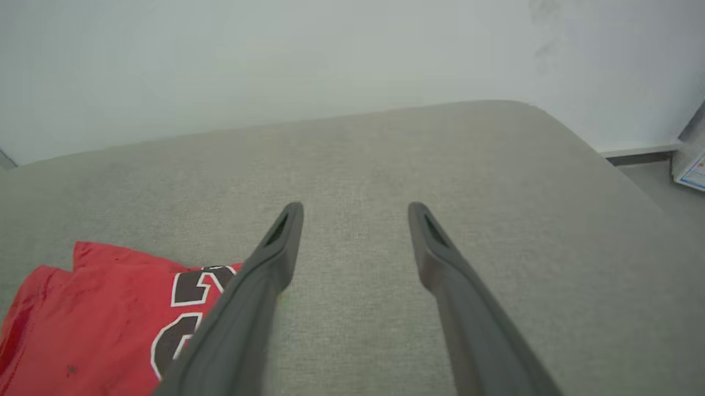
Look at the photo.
1. Give me the range from the camera to the point at 580,105.
around 65.3 cm
2. Give me the direct distance from the point at 622,150 to the point at 580,105.
around 26.2 cm
3. Which one's nearer, the point at 569,216 or the point at 622,150?
the point at 569,216
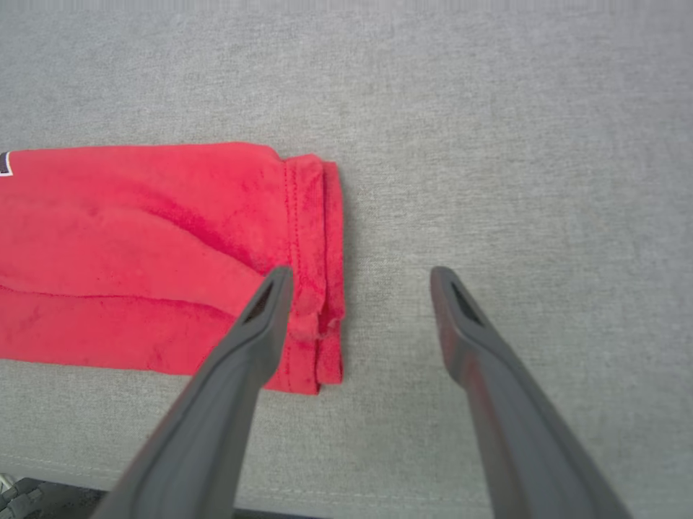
4. Give me the range from the camera to the hem at 310,238.
around 17.0 cm
5. Give me the direct distance from the point at 577,238 to the hem at 310,238.
around 13.0 cm
6. Which one's nearer, the point at 72,359 or the point at 577,238?
the point at 577,238
